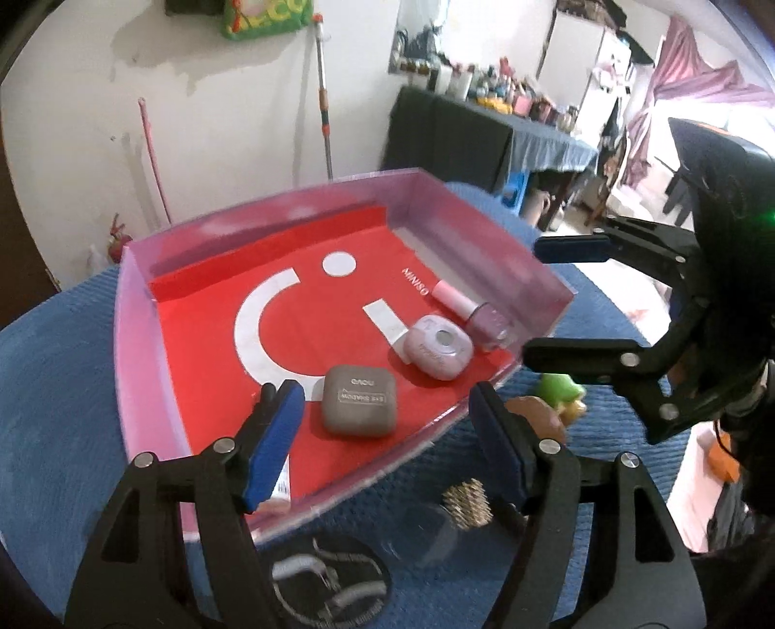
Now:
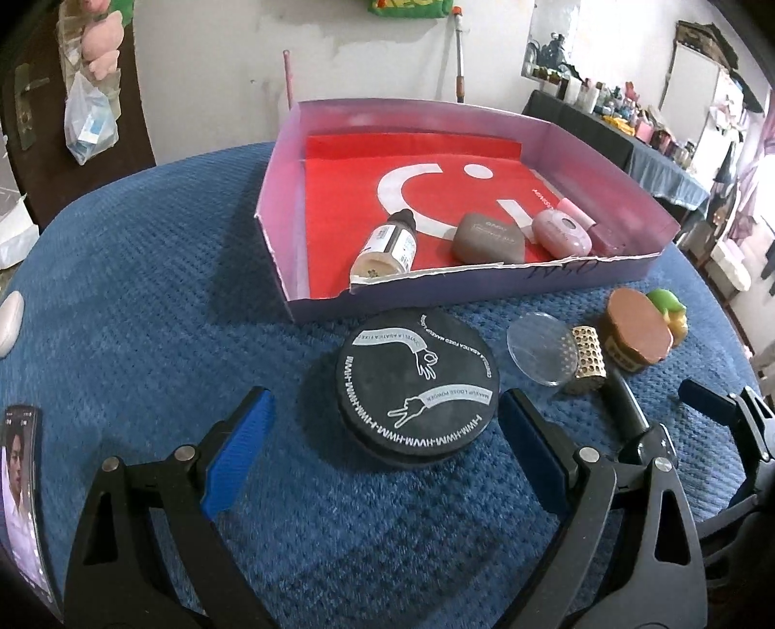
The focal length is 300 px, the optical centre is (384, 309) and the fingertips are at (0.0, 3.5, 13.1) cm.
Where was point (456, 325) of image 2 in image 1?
[342, 542]
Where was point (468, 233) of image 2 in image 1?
[335, 407]
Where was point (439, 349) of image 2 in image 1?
[335, 565]
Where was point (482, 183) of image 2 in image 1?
[345, 283]
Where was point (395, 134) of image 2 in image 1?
[241, 247]
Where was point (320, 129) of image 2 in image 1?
[163, 262]
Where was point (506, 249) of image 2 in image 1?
[377, 415]
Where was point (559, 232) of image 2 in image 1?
[434, 357]
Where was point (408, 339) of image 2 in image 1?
[310, 564]
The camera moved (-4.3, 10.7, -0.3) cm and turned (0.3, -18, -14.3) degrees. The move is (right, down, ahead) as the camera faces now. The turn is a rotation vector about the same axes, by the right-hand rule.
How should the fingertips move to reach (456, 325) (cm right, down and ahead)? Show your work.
Match in image 1: (342, 542)
Lens distortion: too large to triangulate
Estimated depth ≈ 12.4 cm
Right of the camera = (x - centre x) · depth / focal length = (456 - 384) · 12.4 / 300 = 3.0 cm
Down from the camera = (y - centre y) · depth / focal length = (325 - 309) · 12.4 / 300 = 0.7 cm
From the fingertips = (right, down, depth) - fingertips = (3.0, 0.7, 12.4) - (0.0, 3.5, 13.1) = (3.0, -2.8, -0.7) cm
If I closed now, would that point be between the fingertips? no
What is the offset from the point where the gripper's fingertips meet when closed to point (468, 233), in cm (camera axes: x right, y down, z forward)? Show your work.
Match in image 1: (335, 407)
Lens distortion: small
Corrected for the turn = (335, 407) rotated by (-0.3, 18, 14.3) degrees = (406, 404)
Disparity in y = 404 - 233 = 171 px
Pixels from centre = 404 - 309 = 95 px
Depth = (focal length · move down - pixels from centre · move ahead) / disparity = (300 · 10.7 - 95 · (-0.3)) / 171 = (3210 - (-28.5)) / 171 = 3238.5 / 171 = 18.9 cm
Right of the camera ≈ 5.5 cm
Down from the camera ≈ -5.0 cm
From the fingertips = (right, down, depth) - fingertips = (5.5, -5.0, 18.9) - (0.0, 3.5, 13.1) = (5.5, -8.5, 5.8) cm
If I closed now, would that point be between the fingertips? no
